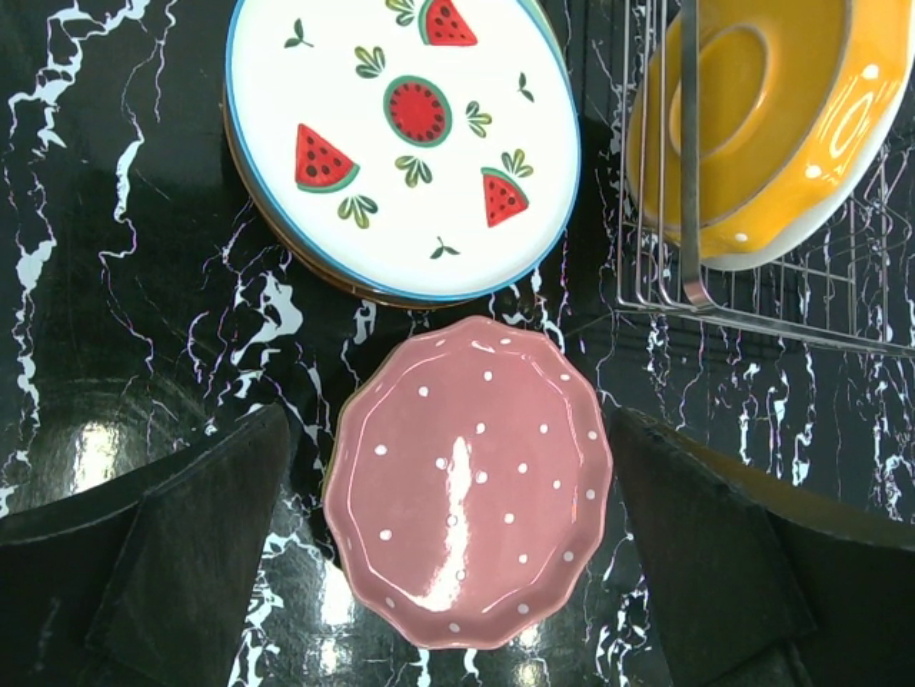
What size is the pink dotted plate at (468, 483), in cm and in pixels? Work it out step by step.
Actual size ≈ 19.2 cm
Edges: (434, 647), (504, 325)
Size in the image = √((504 − 434)² + (647 − 325)²) = 330 px
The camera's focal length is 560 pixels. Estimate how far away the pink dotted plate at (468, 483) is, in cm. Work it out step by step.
Distance from the camera = focal length × actual size ÷ size in the image = 560 × 19.2 ÷ 330 = 32.6 cm
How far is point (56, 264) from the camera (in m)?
0.292
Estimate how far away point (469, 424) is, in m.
0.349
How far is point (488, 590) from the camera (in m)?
0.346
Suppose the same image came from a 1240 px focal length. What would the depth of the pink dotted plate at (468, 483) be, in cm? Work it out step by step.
Distance from the camera = focal length × actual size ÷ size in the image = 1240 × 19.2 ÷ 330 = 72.1 cm
